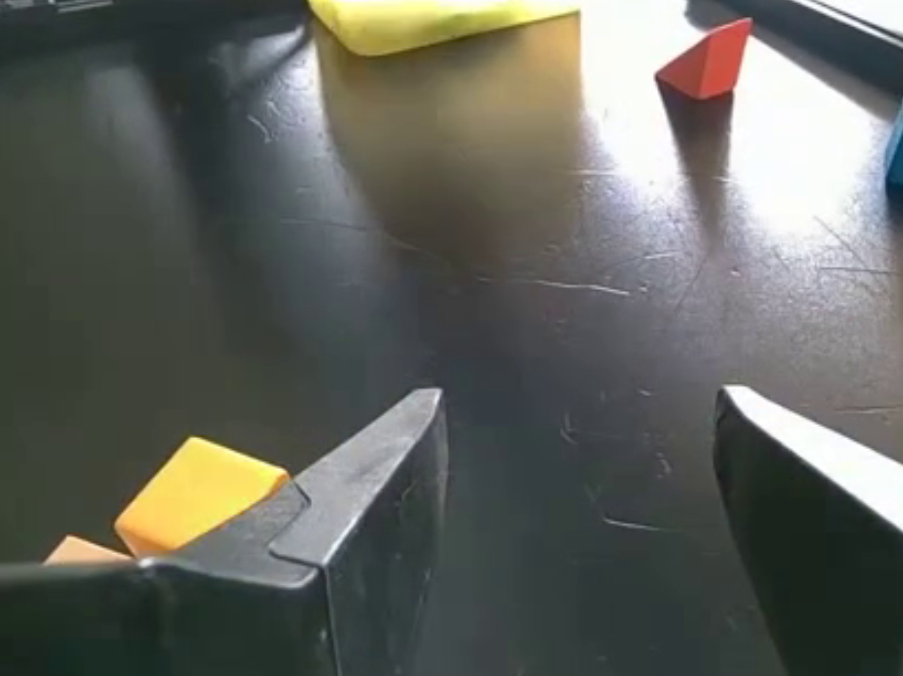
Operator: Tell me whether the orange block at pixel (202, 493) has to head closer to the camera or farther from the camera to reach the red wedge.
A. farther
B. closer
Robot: A
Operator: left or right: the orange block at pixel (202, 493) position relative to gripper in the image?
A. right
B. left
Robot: B
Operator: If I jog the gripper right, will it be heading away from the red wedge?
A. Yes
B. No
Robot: B
